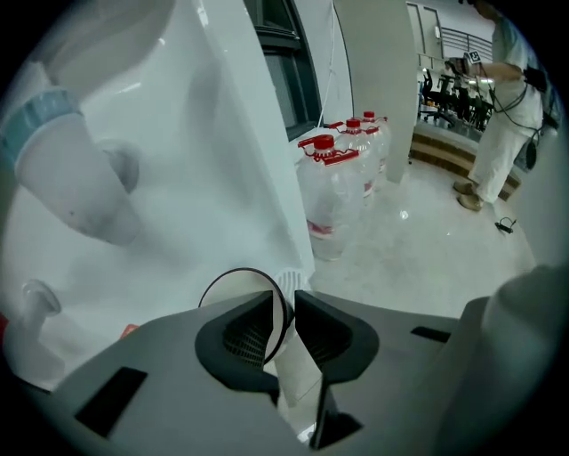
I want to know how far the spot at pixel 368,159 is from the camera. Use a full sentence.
The estimated depth of the spot at pixel 368,159 from the camera is 54 cm.

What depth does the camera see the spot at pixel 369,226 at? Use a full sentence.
From the lens, the spot at pixel 369,226 is about 72 cm away.

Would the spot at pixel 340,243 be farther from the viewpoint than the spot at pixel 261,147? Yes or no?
Yes.

